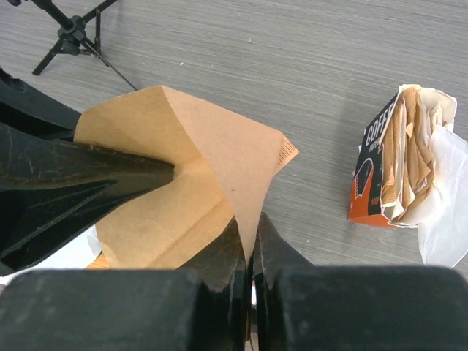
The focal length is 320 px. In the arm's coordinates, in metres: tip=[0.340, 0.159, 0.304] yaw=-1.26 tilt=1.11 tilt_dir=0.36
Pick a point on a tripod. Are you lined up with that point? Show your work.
Tripod: at (72, 33)
Going straight down, the gripper lands at: (272, 241)
Gap right in the image: about -0.272 m
Gap up in the image: about 0.279 m
Image right, in the arm's axes = (cos(yaw), sin(yaw)) = (cos(-1.26), sin(-1.26)) = (0.306, -0.952)
Image up, in the arm's axes = (-sin(yaw), cos(yaw)) = (0.952, 0.306)
Move = gap right * image right + gap up * image up = -0.272 * (0.306, -0.952) + 0.279 * (0.952, 0.306) = (0.182, 0.344) m
Goal = tip + move = (0.340, 0.159) + (0.182, 0.344) = (0.522, 0.503) m
Distance to move = sqrt(0.182^2 + 0.344^2) = 0.389 m
Lined up (within 0.02 m)? 0.389 >= 0.02, so no
